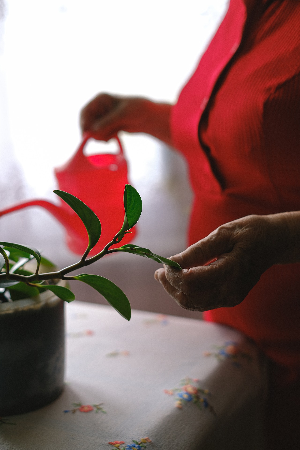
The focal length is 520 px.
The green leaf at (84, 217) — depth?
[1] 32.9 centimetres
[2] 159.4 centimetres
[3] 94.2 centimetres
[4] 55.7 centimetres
[4]
